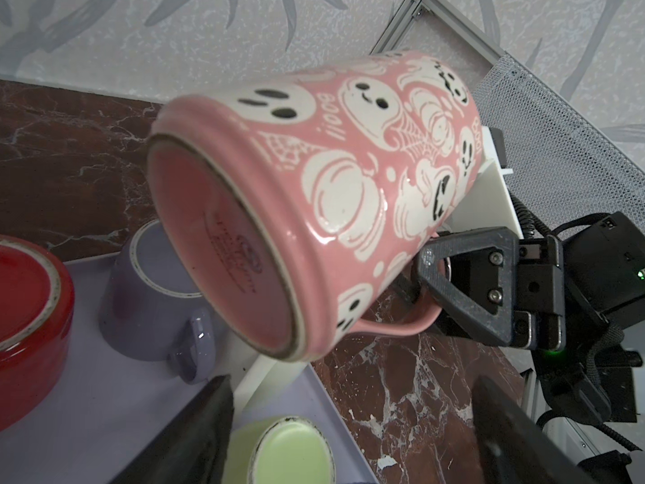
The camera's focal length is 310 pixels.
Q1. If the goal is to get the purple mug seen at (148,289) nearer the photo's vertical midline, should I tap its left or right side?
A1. Left

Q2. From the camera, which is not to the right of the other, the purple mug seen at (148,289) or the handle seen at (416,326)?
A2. The purple mug

